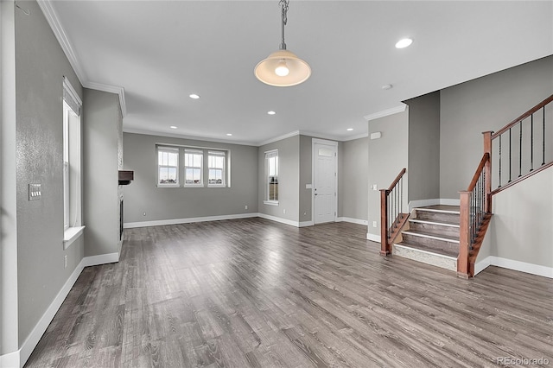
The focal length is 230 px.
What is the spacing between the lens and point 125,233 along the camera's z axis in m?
5.75

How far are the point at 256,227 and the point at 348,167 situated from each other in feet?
11.7

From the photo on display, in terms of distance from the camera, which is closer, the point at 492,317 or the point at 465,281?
the point at 492,317

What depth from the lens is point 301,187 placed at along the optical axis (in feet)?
22.2

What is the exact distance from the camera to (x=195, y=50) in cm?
262

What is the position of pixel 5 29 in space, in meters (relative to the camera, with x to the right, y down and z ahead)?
(-1.84, -1.05, 1.58)

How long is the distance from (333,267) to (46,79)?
12.9 ft

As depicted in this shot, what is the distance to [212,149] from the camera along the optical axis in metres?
7.90

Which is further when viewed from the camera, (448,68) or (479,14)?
(448,68)

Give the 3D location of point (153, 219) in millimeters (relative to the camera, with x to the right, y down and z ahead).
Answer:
(-3623, 1055, 6832)

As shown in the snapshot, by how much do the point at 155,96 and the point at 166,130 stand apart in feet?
9.04

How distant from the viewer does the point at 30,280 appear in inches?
70.1

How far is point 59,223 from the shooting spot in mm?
2424

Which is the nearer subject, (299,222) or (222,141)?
(299,222)

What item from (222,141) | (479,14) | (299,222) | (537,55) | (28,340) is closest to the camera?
(28,340)

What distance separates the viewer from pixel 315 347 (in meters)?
1.78

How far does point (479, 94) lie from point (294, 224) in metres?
5.16

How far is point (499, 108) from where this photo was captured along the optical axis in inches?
174

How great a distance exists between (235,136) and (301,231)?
12.1ft

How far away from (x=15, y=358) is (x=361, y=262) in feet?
12.5

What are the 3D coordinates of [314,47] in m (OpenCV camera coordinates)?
(0.42, -1.51, 2.55)

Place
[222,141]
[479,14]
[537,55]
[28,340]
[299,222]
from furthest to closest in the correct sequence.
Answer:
1. [222,141]
2. [299,222]
3. [537,55]
4. [479,14]
5. [28,340]

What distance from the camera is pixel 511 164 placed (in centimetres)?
417
